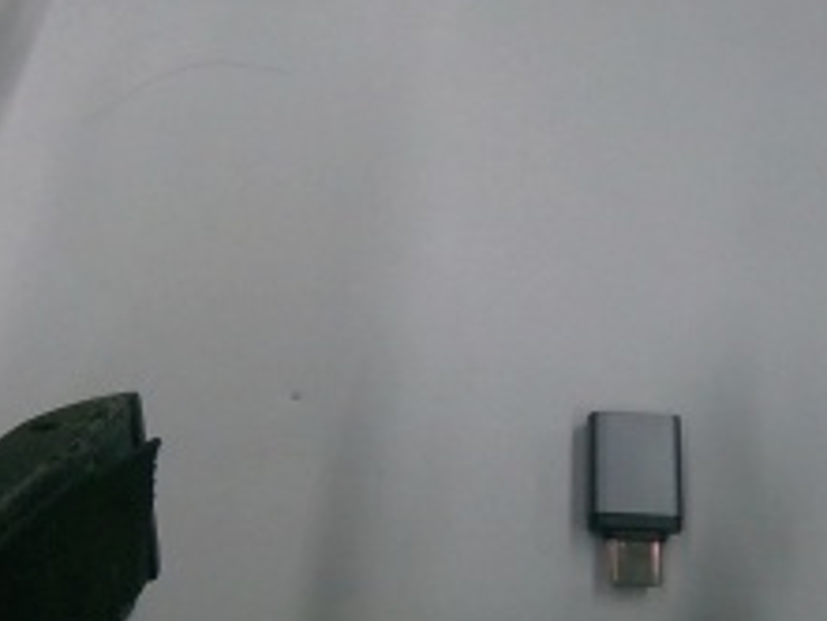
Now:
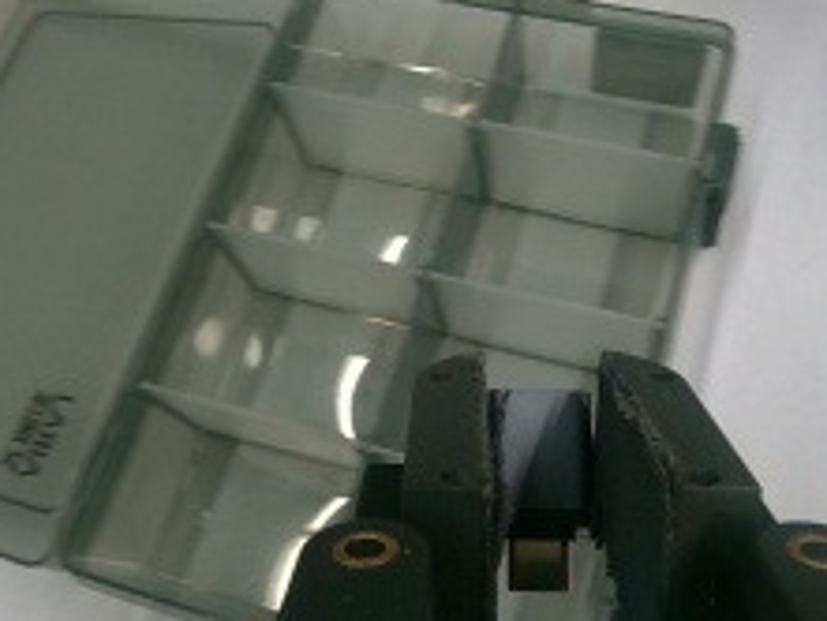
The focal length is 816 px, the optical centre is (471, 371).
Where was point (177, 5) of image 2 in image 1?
out of view
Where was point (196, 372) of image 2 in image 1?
out of view
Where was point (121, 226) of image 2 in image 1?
out of view
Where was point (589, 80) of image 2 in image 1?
out of view
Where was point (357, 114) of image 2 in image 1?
out of view
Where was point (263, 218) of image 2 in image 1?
out of view
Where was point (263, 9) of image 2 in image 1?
out of view
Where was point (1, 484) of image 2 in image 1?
out of view
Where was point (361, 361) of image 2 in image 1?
out of view
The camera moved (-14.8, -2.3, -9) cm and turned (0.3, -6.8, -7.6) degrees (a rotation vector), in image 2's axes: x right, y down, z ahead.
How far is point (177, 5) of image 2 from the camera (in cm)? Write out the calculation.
In image 1: out of view, so can't triangulate
Estimated depth ≈ 28.9 cm
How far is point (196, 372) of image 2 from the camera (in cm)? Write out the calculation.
In image 1: out of view, so can't triangulate
Estimated depth ≈ 25.2 cm
